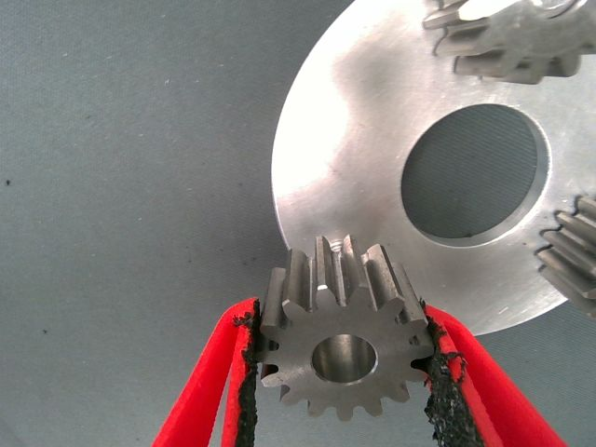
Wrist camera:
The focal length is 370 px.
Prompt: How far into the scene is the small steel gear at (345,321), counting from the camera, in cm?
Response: 8.0

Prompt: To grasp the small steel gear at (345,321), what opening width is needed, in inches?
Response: 1.4

